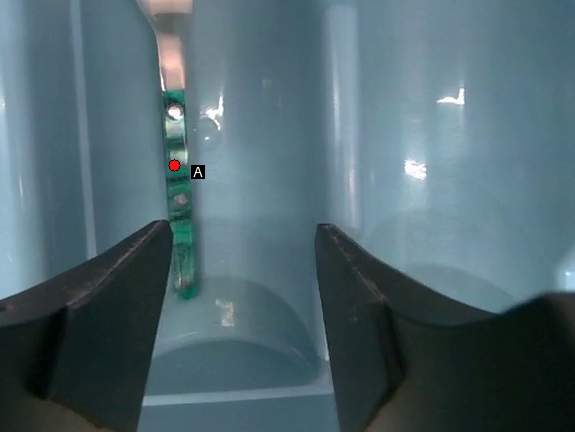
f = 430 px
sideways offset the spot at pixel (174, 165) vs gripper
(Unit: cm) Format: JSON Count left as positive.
{"left_cm": 3.8}
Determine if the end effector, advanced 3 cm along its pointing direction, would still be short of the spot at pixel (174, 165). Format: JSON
{"estimate": true}
